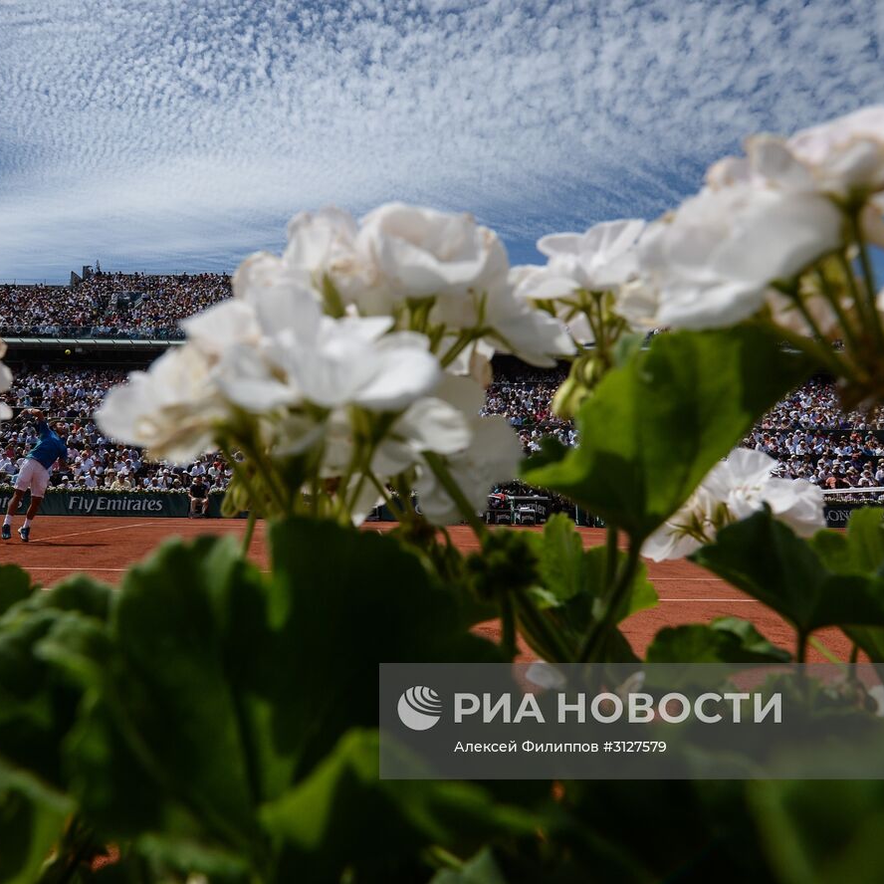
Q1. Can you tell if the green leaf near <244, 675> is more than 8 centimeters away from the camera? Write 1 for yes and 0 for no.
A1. 1

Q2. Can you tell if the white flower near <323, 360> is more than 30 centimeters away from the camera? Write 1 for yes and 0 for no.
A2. 0

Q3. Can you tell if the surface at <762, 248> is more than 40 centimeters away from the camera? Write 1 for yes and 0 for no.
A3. 0

